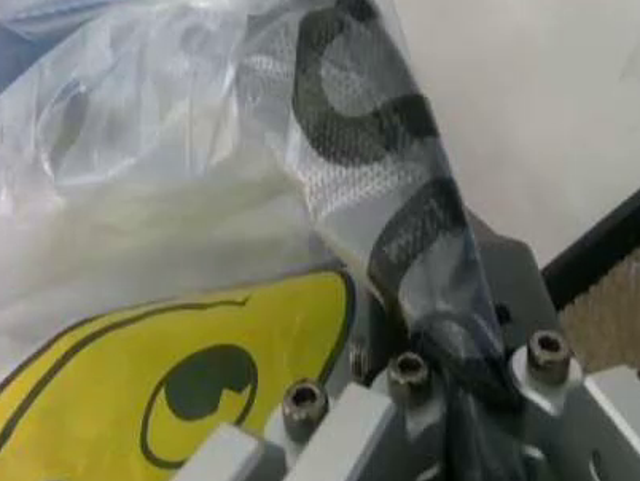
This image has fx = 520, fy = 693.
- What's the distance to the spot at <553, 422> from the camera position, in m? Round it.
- Depth: 0.09 m.
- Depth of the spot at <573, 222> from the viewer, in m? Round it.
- 0.48 m.
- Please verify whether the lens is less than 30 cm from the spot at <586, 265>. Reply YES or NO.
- NO
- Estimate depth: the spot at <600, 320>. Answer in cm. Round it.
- The camera is 49 cm from the spot at <600, 320>.
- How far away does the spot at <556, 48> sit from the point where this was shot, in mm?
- The spot at <556, 48> sits about 392 mm away.
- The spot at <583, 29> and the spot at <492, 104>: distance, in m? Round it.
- The distance is about 0.08 m.
